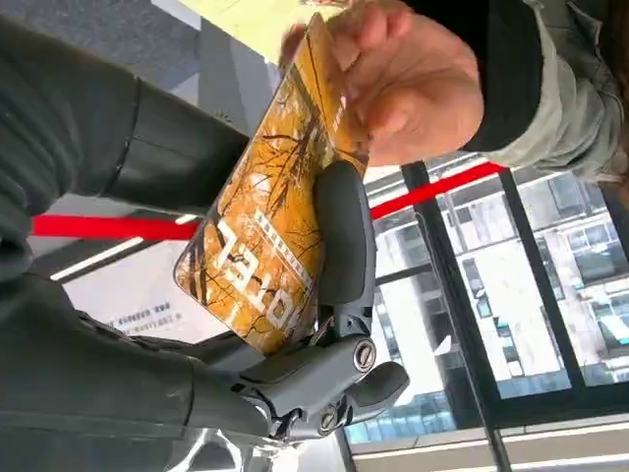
depth from camera for the point at 518,364
A: 3.33 m
B: 5.70 m
A: 3.33 m
Is the point at 448,399 less than 8 m from the camera?
A: No
B: Yes
B: Yes
Which is at a greater distance from the camera, the point at 198,40 or the point at 604,429?
A: the point at 604,429
B: the point at 198,40
A: the point at 604,429
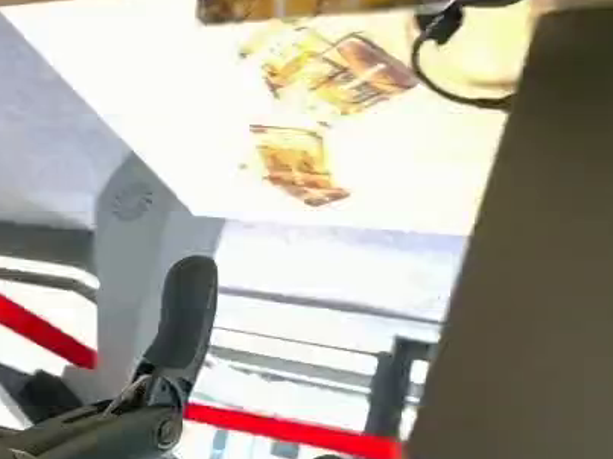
depth from camera for the point at 492,254
A: 0.38 m
B: 0.19 m
B: 0.19 m
Is the point at 288,339 less than 8 m from the camera?
A: Yes
B: No
A: Yes
Which is at a greater distance from the camera, the point at 289,370 or the point at 508,345?
A: the point at 508,345
B: the point at 289,370
B: the point at 289,370
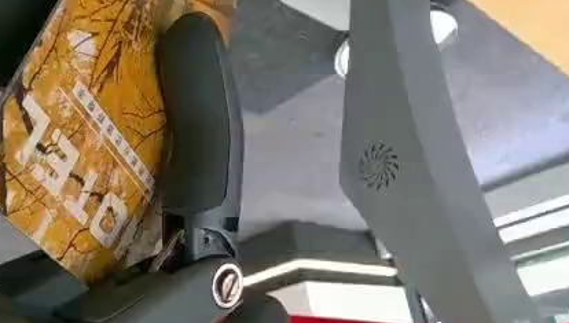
depth from camera for the point at 351,165
A: 0.56 m
B: 0.86 m
C: 1.31 m
C: 1.31 m
Is the point at 364,294 less than 2 m from the camera?
A: Yes
B: No
B: No
Which is at a greater distance from the camera, the point at 400,298 or the point at 444,18?
A: the point at 400,298
B: the point at 444,18
A: the point at 400,298
